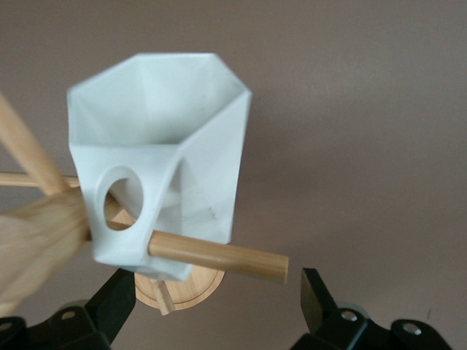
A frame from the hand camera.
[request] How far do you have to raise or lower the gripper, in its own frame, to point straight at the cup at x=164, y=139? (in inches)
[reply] Move the gripper 3.4 in up.
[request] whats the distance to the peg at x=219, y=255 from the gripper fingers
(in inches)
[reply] I estimate 2.9 in.
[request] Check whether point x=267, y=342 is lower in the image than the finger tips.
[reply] Yes.
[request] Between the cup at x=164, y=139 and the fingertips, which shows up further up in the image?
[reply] In the image, the cup at x=164, y=139 appears further up.
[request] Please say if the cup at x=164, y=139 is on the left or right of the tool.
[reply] The answer is left.
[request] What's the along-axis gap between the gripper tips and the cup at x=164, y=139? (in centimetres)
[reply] About 4.0 cm.
